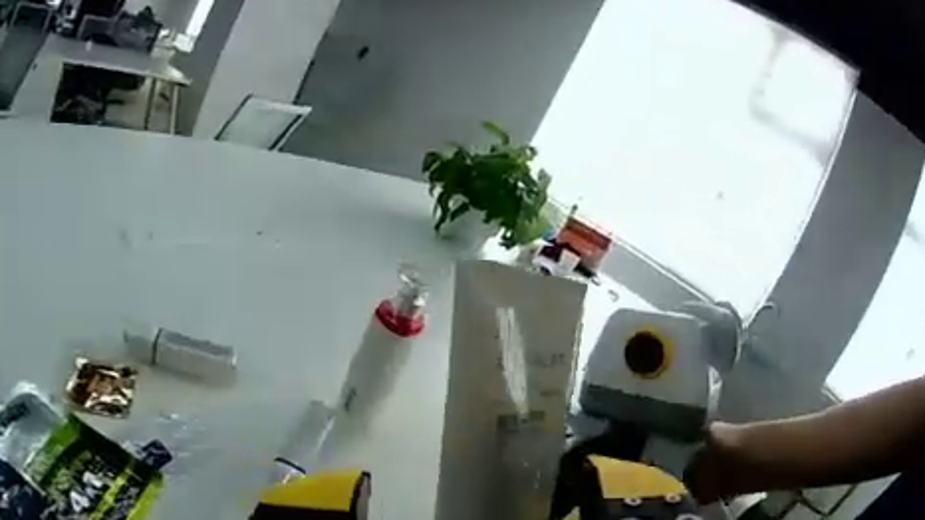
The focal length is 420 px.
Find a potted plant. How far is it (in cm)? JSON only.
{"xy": [491, 185], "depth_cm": 107.1}
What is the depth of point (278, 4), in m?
2.232
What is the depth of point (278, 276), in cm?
57.5
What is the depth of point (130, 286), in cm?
38.0
